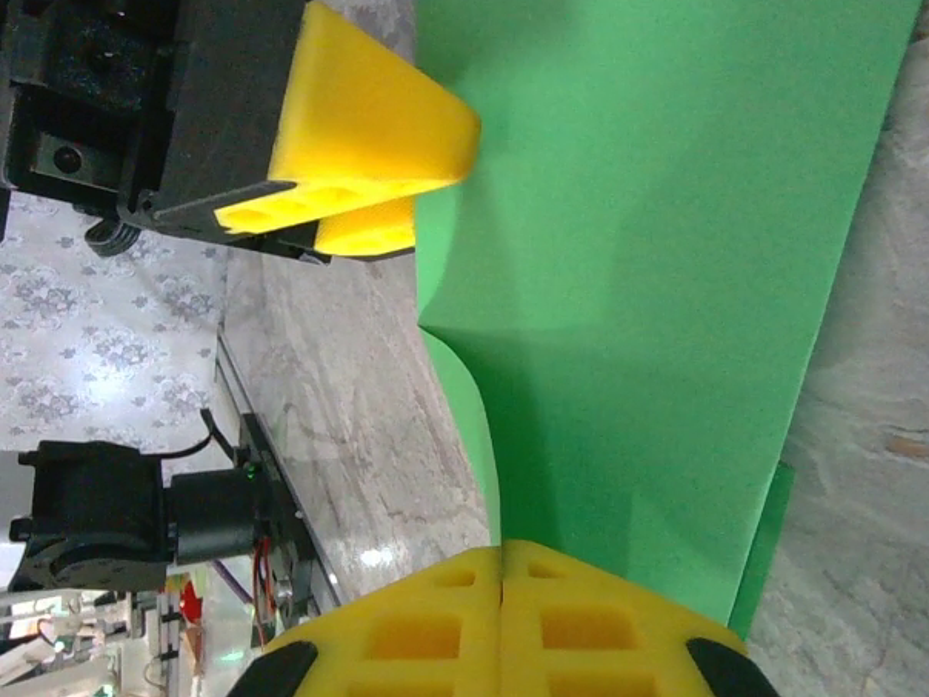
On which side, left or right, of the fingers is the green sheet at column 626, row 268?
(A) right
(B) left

A

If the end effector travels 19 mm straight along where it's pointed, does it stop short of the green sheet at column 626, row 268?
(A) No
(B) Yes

B

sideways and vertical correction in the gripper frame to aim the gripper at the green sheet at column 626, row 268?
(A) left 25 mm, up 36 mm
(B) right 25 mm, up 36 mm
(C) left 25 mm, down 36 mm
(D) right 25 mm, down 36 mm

B

